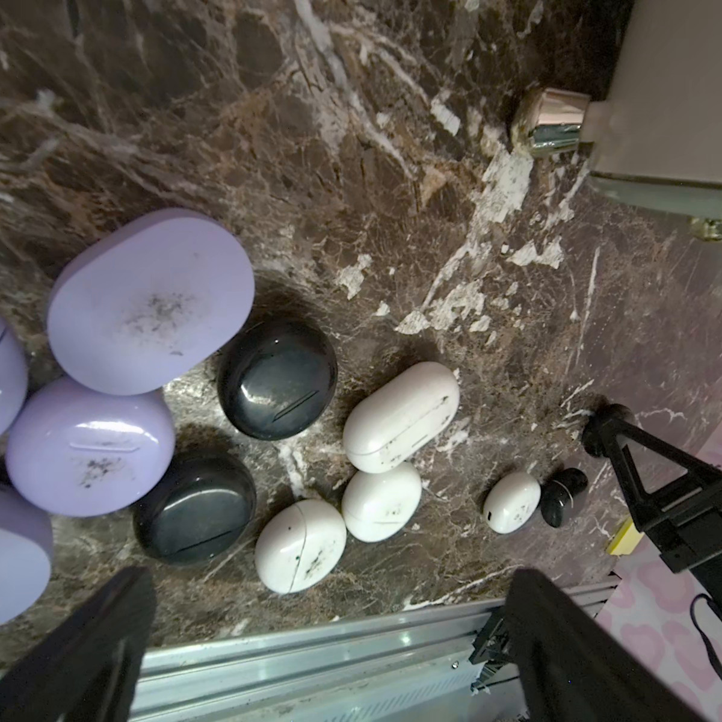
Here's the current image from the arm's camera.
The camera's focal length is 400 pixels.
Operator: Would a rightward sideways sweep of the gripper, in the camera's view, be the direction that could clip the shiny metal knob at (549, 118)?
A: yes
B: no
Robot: A
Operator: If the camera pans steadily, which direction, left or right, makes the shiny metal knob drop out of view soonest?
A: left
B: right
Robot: A
